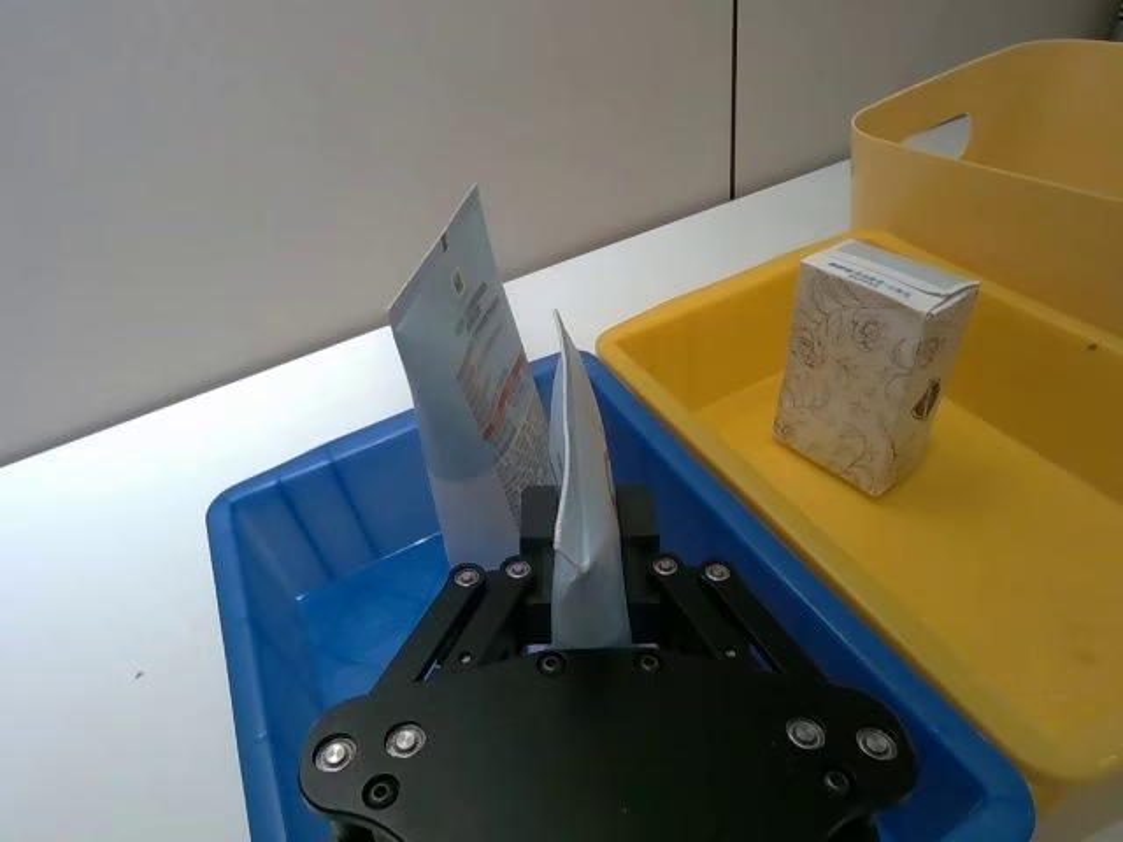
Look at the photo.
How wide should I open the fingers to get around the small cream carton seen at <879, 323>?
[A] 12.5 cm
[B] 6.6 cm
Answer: [B] 6.6 cm
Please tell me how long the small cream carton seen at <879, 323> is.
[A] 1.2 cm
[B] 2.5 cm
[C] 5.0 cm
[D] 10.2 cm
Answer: [D] 10.2 cm
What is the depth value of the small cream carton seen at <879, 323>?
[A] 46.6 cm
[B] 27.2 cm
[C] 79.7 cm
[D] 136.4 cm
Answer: [B] 27.2 cm
